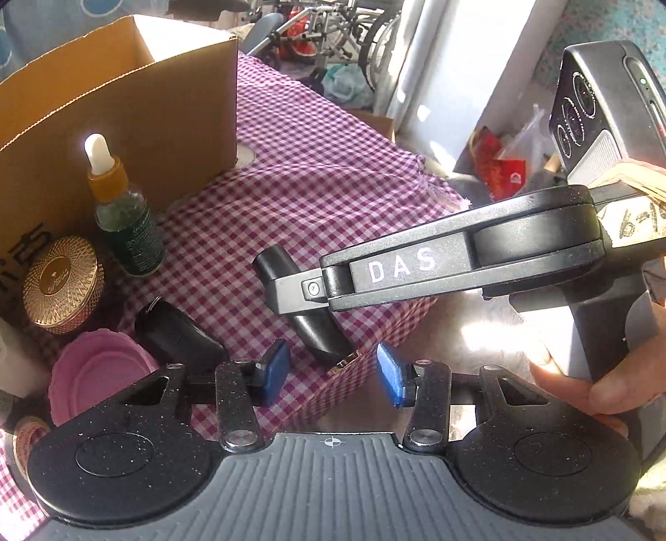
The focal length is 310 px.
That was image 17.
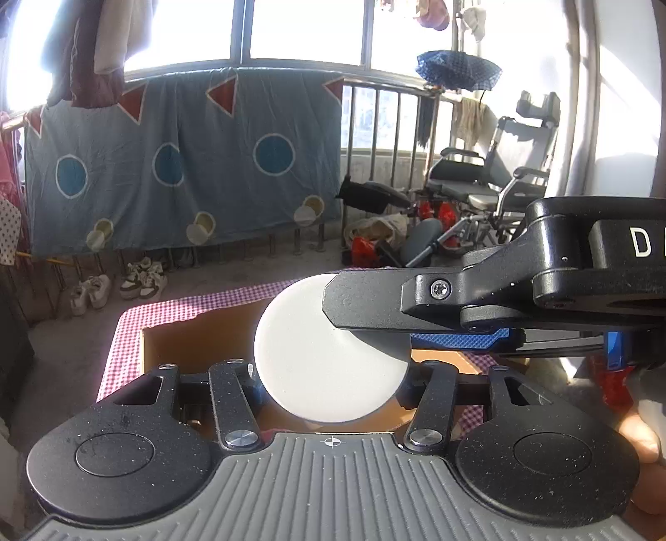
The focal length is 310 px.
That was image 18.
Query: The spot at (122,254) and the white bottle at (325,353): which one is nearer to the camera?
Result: the white bottle at (325,353)
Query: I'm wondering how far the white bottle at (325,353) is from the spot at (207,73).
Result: 145.8 centimeters
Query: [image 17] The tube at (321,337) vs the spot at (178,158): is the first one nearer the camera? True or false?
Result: true
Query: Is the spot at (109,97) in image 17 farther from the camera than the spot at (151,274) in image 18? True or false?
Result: false
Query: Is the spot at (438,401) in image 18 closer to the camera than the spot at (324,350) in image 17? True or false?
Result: true
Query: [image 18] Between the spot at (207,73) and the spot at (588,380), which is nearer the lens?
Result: the spot at (588,380)
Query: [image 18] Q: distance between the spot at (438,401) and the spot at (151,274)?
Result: 148.8 centimeters
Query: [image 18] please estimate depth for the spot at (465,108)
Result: 162.5 centimeters
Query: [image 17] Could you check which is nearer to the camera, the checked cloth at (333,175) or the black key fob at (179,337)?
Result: the black key fob
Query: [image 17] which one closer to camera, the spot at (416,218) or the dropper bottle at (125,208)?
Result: the dropper bottle at (125,208)
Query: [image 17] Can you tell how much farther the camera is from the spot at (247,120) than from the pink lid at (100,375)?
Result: 14.1 centimeters
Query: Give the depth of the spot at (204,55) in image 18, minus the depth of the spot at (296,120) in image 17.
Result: 93.0 centimeters
